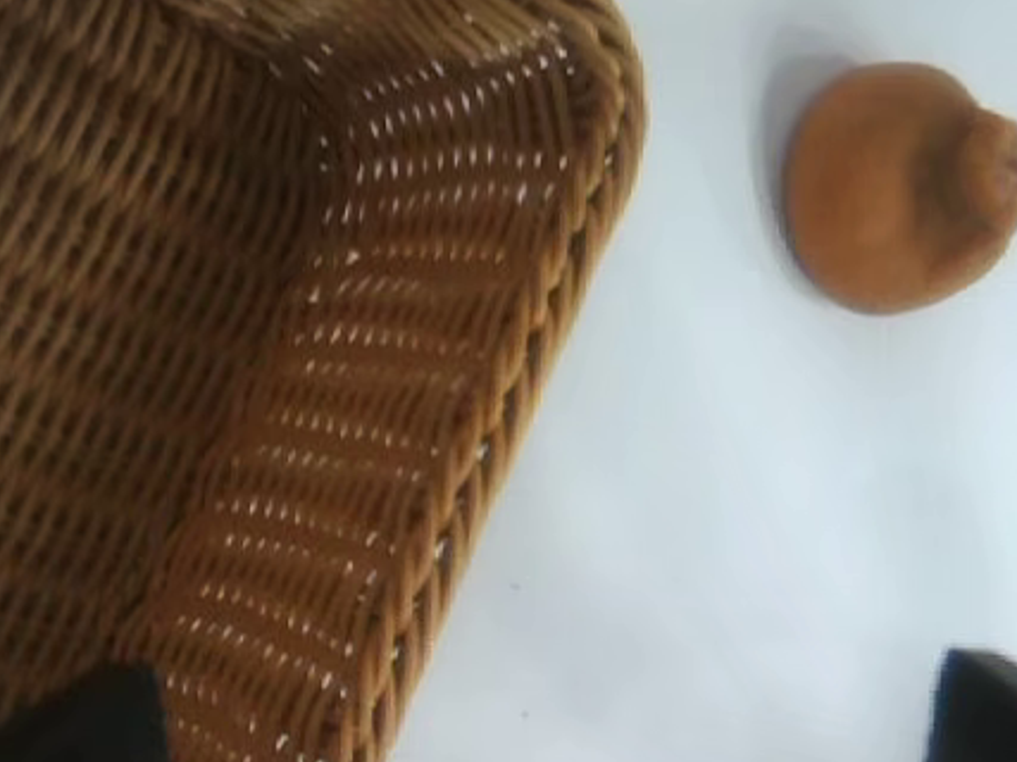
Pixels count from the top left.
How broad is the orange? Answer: It's about 8.2cm across.
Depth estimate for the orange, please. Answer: It's about 40.0cm away.
